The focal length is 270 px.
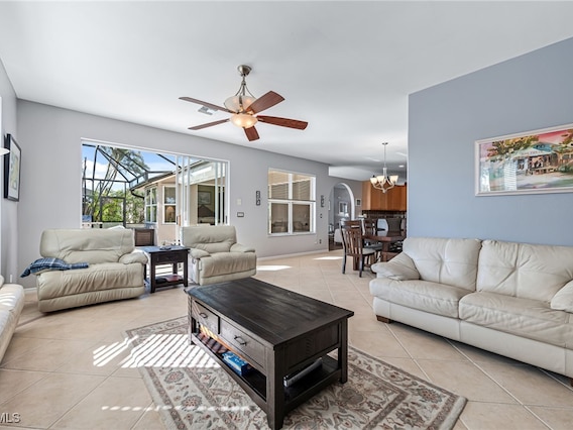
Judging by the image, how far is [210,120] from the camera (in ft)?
14.4

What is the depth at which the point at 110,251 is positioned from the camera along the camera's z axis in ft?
11.9

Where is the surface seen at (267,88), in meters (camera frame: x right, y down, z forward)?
(-0.24, -1.55, 3.27)

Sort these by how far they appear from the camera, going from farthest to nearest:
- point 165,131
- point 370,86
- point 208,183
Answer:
point 208,183, point 165,131, point 370,86

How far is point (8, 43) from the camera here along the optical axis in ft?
7.63

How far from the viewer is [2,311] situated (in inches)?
72.0

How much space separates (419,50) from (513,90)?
3.52ft

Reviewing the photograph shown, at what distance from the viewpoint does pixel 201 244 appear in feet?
14.9

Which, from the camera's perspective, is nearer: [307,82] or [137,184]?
[307,82]

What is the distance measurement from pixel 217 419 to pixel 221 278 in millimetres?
2782

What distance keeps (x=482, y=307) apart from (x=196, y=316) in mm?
2265

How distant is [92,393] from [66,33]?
9.28 ft

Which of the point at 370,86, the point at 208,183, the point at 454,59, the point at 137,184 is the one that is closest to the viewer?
the point at 454,59

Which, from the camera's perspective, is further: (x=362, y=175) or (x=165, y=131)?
(x=362, y=175)

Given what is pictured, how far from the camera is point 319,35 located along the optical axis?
236 centimetres

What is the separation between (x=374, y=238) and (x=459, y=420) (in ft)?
11.6

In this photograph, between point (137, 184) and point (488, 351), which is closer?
point (488, 351)

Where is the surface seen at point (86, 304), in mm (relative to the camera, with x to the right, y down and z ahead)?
(-2362, 1049, 3033)

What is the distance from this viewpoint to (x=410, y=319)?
102 inches

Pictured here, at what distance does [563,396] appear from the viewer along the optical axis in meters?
1.75

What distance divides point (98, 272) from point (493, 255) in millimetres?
4247

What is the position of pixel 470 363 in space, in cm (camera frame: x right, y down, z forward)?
(139, 113, 211)

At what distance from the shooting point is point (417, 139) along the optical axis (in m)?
3.51
